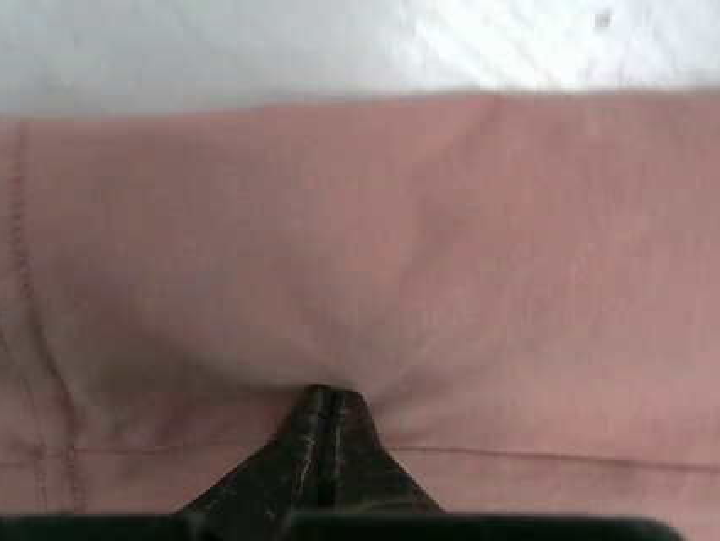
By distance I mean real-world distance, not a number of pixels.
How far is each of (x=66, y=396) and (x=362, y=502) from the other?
8.1 cm

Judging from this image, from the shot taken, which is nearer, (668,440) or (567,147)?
(567,147)

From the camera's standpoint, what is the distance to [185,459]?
0.143 metres

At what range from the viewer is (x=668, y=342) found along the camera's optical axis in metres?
0.146

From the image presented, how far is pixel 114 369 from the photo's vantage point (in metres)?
0.132

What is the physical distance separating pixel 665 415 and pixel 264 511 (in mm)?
112

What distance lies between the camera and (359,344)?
0.136 metres

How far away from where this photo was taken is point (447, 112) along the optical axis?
0.417ft

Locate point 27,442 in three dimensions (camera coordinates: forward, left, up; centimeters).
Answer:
(13.6, 7.0, -3.6)

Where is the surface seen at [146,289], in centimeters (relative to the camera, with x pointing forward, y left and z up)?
(12.5, 4.0, -0.4)

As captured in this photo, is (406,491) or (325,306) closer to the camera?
(406,491)

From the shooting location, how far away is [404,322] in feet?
0.442

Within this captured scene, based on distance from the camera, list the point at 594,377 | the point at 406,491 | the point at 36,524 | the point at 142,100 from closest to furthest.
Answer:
the point at 36,524 < the point at 406,491 < the point at 142,100 < the point at 594,377

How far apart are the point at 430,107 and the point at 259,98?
32mm

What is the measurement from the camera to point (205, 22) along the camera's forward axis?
0.403ft

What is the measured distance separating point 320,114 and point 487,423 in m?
0.078

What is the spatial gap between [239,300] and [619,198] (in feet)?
0.257

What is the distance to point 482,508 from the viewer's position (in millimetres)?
159

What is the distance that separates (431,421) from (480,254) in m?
0.041

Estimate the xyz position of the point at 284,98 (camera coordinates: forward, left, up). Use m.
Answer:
(0.128, 0.014, 0.032)

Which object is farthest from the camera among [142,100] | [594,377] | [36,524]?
[594,377]

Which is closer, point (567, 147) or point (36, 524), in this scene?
point (36, 524)

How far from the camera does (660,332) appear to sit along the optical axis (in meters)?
0.145
